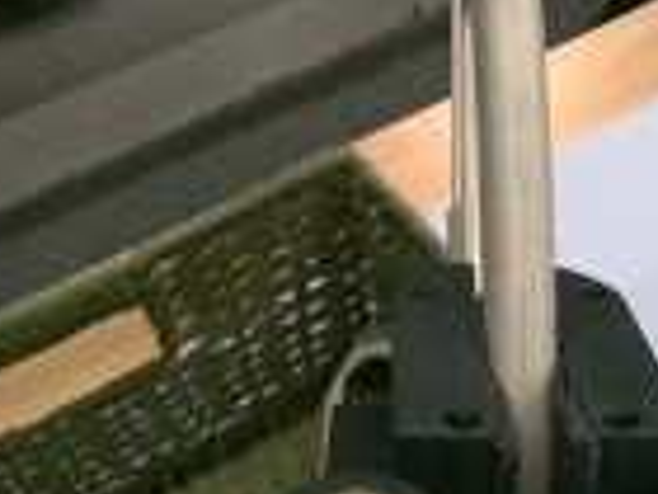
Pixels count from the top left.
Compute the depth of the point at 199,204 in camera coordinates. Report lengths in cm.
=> 147.4cm, roughly.
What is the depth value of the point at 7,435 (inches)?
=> Approximately 14.3in.
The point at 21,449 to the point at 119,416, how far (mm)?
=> Just about 37mm.
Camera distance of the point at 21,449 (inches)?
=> Close to 14.6in.
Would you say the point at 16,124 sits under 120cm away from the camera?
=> no
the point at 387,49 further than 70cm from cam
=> yes
